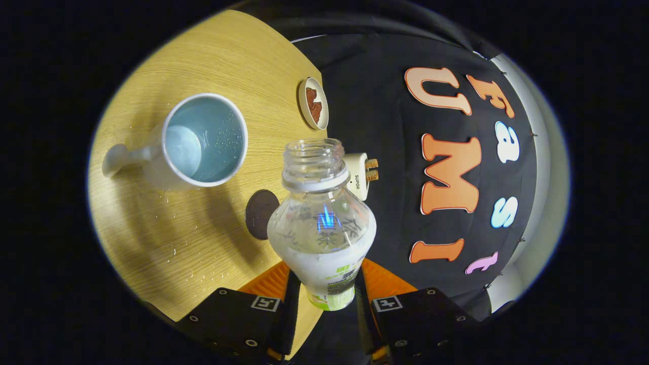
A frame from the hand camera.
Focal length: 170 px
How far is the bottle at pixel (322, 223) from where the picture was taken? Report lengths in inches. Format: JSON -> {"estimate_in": 3.1}
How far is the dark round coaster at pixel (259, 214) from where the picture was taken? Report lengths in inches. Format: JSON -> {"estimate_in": 12.1}
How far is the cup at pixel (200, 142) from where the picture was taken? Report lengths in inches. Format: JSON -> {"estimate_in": 6.4}
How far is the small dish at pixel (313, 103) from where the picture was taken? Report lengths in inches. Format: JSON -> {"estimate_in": 19.7}
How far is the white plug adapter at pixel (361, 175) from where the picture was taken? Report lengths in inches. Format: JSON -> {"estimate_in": 15.8}
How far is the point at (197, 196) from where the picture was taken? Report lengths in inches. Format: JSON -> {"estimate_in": 7.3}
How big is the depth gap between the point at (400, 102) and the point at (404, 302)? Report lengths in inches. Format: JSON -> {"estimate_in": 20.4}
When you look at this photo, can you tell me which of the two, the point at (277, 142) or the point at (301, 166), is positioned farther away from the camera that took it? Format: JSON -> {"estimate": "point at (277, 142)"}
